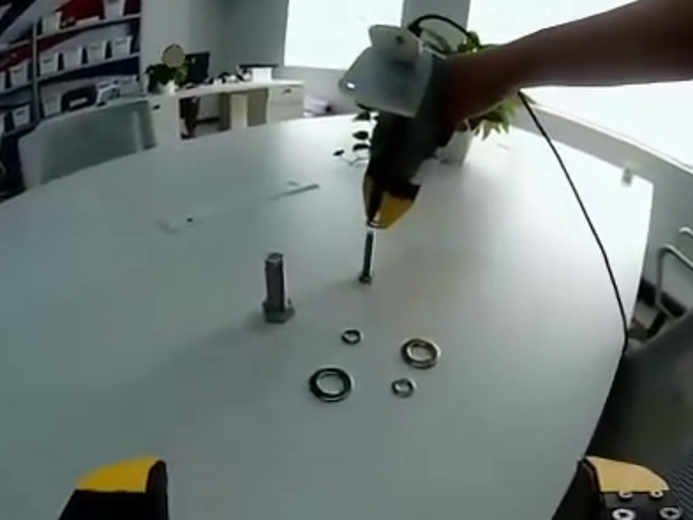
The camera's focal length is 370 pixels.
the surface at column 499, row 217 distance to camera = 644 mm.
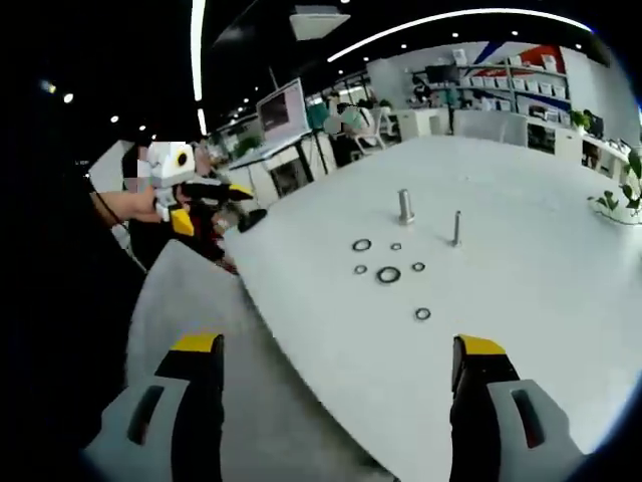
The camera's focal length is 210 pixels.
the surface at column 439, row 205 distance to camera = 442 mm.
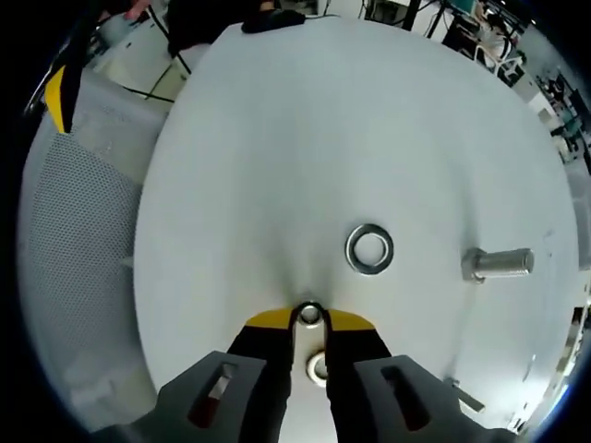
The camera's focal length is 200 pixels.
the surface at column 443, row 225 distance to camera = 127 mm.
